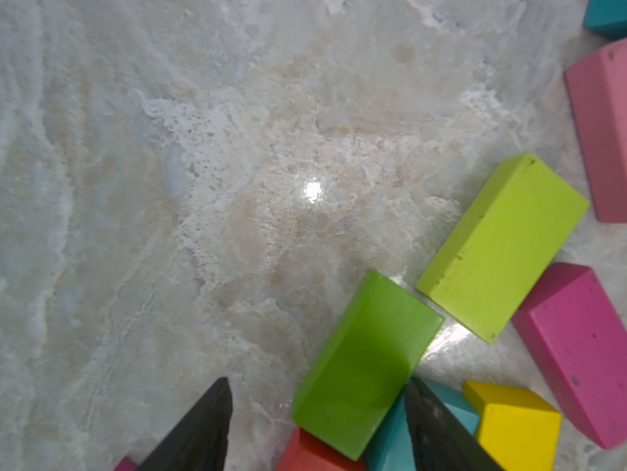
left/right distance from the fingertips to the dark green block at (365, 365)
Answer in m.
right 0.017 m

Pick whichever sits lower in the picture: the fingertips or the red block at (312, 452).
the red block at (312, 452)

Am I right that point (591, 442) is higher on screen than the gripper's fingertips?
no

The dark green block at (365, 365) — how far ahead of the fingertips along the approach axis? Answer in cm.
0.6 cm

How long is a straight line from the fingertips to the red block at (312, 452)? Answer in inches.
1.0 in

